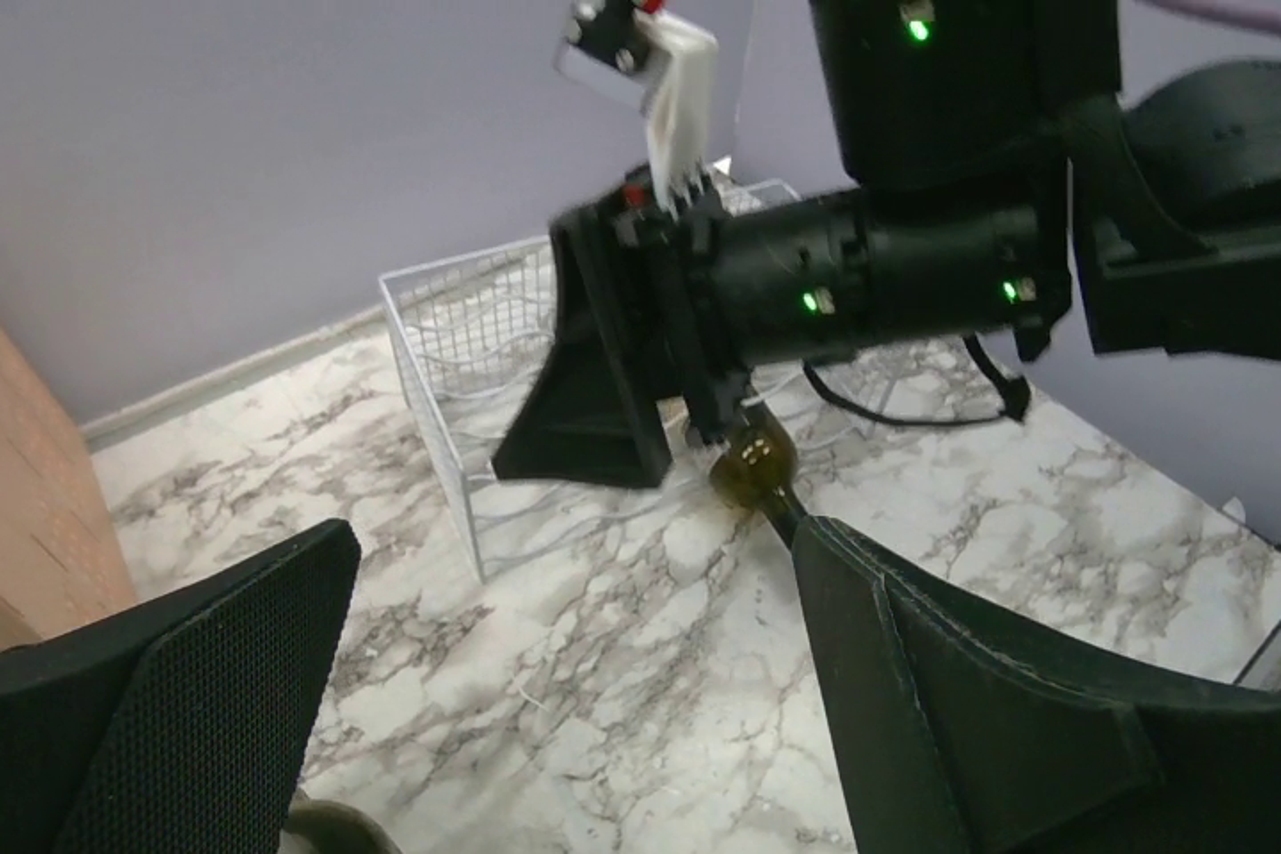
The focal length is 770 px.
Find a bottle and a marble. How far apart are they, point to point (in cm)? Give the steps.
Bottle: pixel (753, 470), depth ≈ 59.3 cm
Marble: pixel (570, 707), depth ≈ 53.2 cm
Gap in the image plane ≈ 21.2 cm
Depth gap = 59.3 − 53.2 = 6.1 cm
Distance = √(gap in the image plane² + depth gap²) = √(21.2² + 6.1²) = 22.1 cm
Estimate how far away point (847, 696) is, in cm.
12.0
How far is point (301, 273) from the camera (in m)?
0.71
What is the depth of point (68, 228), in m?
0.57
